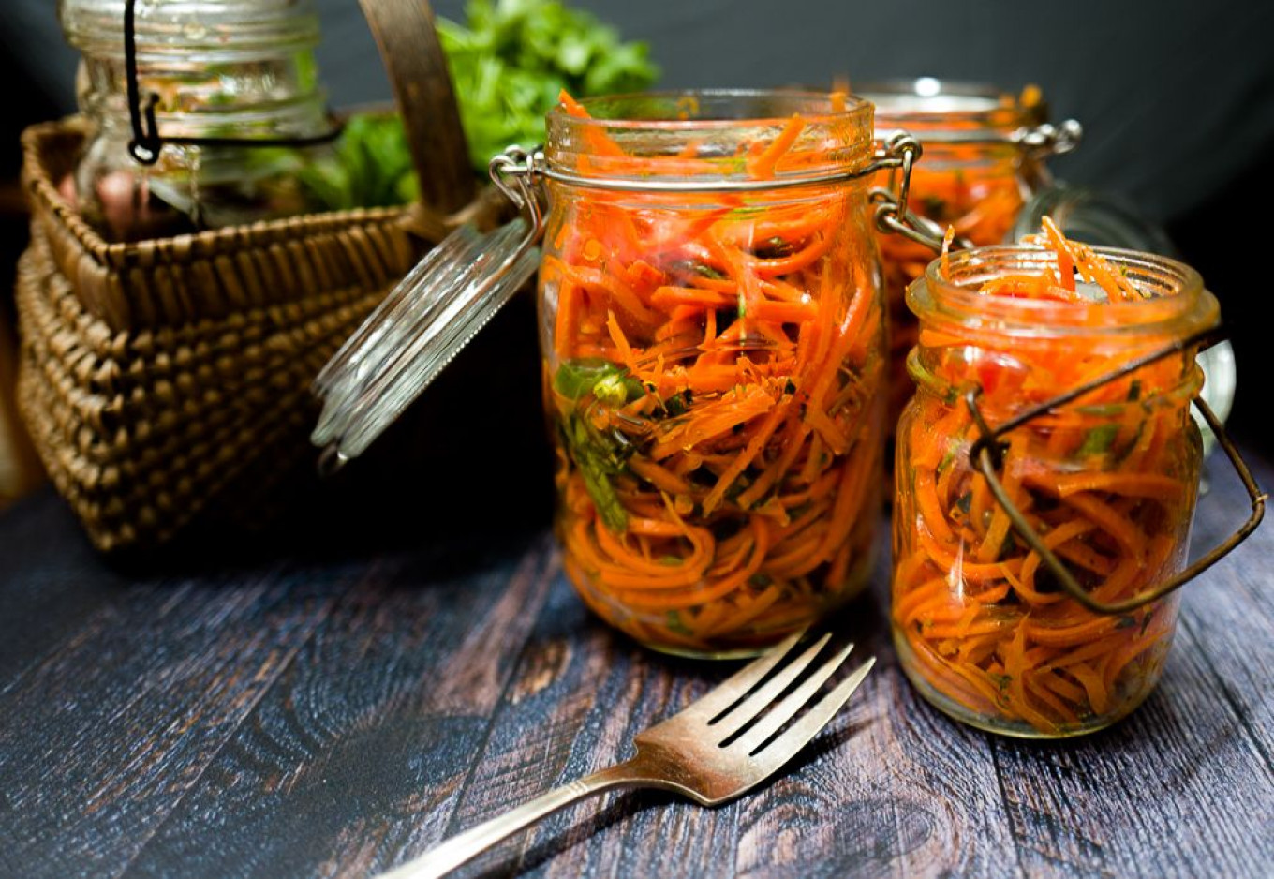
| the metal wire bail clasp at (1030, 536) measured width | 7cm. |
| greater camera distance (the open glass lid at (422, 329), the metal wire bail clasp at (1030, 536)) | The open glass lid. |
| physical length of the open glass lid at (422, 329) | 9cm. |
